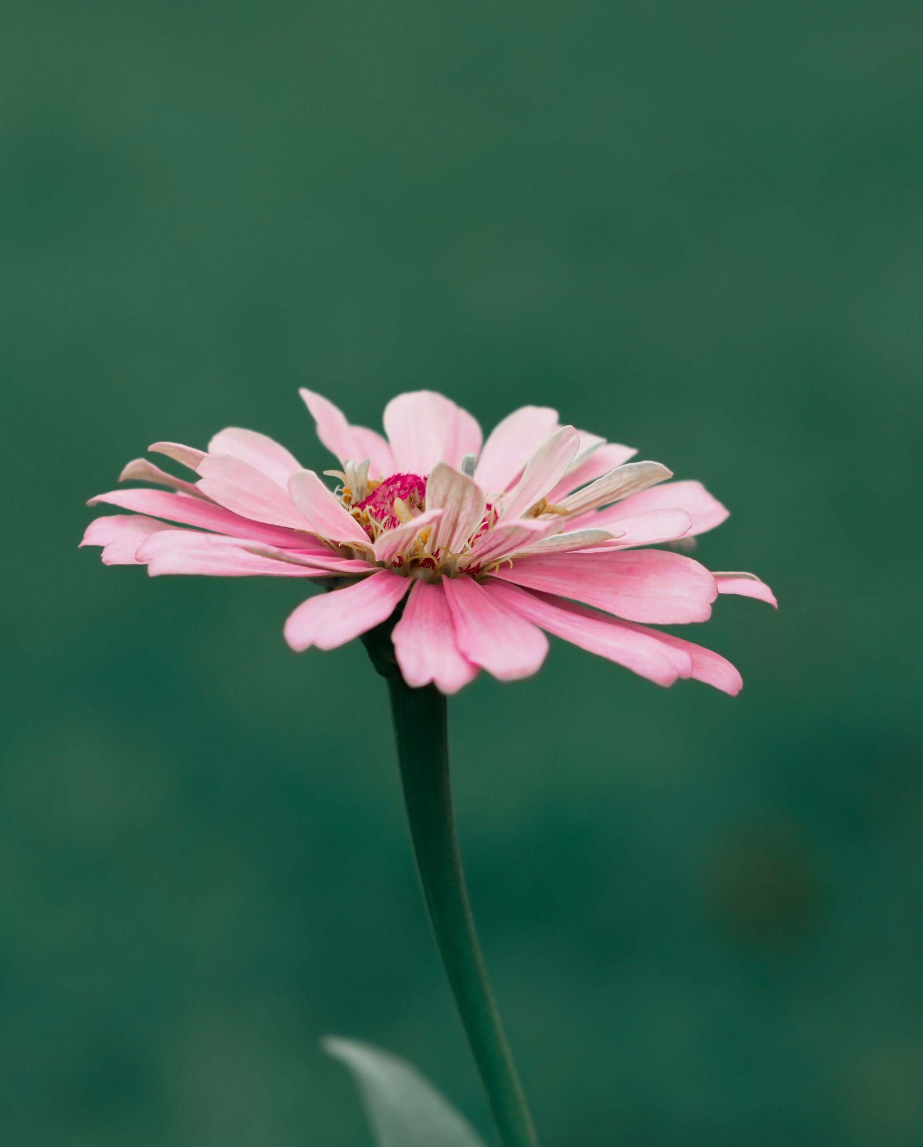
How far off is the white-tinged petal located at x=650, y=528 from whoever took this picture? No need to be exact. 6 in
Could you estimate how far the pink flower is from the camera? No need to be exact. 6 in
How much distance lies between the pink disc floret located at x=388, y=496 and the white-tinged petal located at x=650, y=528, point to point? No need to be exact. 1 in
